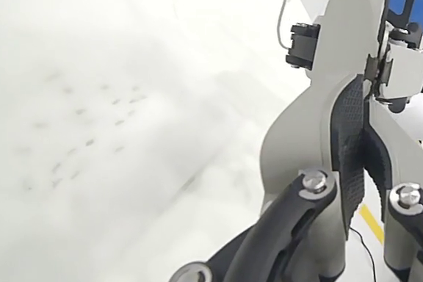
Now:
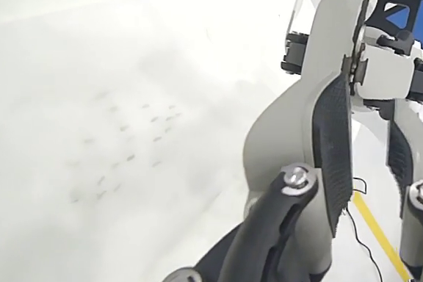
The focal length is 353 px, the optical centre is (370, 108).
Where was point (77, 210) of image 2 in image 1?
[32, 198]
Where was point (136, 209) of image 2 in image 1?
[99, 197]
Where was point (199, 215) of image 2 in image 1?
[171, 202]
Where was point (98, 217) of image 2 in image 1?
[55, 206]
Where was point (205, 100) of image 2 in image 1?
[174, 82]
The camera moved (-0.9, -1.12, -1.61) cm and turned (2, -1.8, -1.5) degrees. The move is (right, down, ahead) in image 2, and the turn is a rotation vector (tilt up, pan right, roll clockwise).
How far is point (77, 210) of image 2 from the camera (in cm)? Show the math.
In image 1: (32, 198)
Lens distortion: too large to triangulate
Depth: about 23.6 cm
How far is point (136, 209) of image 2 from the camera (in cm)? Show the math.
In image 1: (99, 197)
Lens distortion: too large to triangulate
Depth: about 27.3 cm
